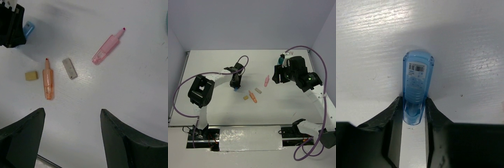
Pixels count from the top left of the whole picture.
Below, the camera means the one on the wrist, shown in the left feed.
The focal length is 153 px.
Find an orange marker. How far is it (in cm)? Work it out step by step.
Position in the image: (48, 80)
Endpoints: (46, 58), (49, 99)
Apparent span = √((49 − 46)² + (99 − 58)²) = 41 px
True span ≈ 11.4 cm
Depth = focal length × true span / apparent span = 153 × 11.4 / 41 = 42.5 cm
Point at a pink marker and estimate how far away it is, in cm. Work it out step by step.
Position in the image: (107, 47)
Endpoints: (93, 63), (124, 28)
Apparent span = √((124 − 93)² + (63 − 28)²) = 47 px
True span ≈ 11.7 cm
Depth = focal length × true span / apparent span = 153 × 11.7 / 47 = 38.1 cm
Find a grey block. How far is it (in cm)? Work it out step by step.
Position in the image: (69, 68)
Endpoints: (65, 59), (74, 78)
Apparent span = √((74 − 65)² + (78 − 59)²) = 21 px
True span ≈ 5.6 cm
Depth = focal length × true span / apparent span = 153 × 5.6 / 21 = 40.8 cm
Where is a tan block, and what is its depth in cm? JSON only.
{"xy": [31, 75], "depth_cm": 42.4}
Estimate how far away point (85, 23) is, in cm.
40.3
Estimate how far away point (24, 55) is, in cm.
44.0
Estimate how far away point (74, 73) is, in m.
0.400
